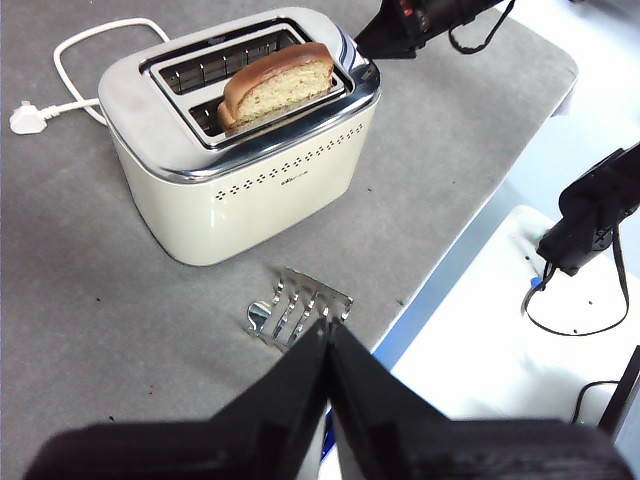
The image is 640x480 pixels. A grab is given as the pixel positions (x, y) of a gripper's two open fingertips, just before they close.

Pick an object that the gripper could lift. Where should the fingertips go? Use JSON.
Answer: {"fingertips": [[52, 102], [53, 135]]}

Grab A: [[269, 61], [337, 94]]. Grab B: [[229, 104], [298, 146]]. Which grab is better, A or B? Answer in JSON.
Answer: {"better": "A", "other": "finger_hits_object"}

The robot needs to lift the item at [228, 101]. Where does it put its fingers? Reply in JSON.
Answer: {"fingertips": [[207, 85], [272, 124]]}

